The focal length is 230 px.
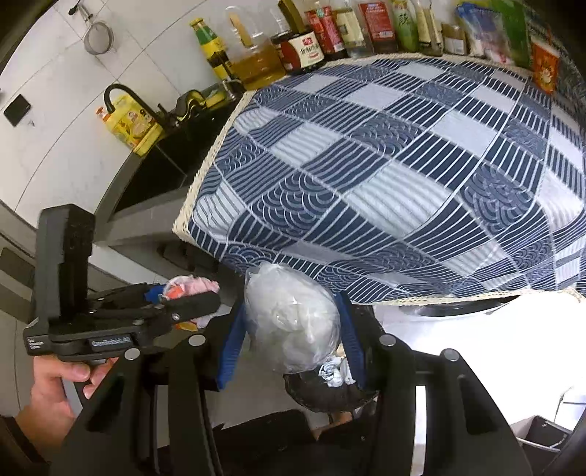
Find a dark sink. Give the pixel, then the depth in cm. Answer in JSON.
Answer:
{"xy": [158, 165], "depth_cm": 65.8}

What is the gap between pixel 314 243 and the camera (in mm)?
252

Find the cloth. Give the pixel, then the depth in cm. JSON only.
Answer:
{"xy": [403, 165], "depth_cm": 19.9}

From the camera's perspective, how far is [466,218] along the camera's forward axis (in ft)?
0.518

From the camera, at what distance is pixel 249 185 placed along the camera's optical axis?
0.269 meters

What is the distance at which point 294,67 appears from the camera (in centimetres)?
39.9

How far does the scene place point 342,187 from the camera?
211 mm

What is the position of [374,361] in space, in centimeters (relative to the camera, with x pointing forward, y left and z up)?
(6.8, -3.0, -4.2)

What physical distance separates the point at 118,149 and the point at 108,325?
0.785m

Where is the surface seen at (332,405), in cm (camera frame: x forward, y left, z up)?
(40.6, -9.6, -36.8)

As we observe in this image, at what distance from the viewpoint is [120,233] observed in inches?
16.47

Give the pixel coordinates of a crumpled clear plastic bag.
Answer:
[293, 322]

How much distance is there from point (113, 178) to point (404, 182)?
0.830 meters

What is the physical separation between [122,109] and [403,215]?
85.9 cm

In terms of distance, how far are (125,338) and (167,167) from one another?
0.763 metres

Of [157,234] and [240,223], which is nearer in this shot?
[240,223]

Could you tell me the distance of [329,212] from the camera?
0.687ft

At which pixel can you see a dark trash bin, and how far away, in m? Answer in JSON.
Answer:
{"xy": [322, 395], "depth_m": 0.447}

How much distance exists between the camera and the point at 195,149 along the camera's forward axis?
0.647m

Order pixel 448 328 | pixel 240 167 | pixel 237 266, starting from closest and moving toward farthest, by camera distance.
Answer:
pixel 240 167
pixel 237 266
pixel 448 328

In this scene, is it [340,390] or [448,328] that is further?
[448,328]

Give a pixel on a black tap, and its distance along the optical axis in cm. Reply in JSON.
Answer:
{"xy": [141, 105], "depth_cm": 50.2}
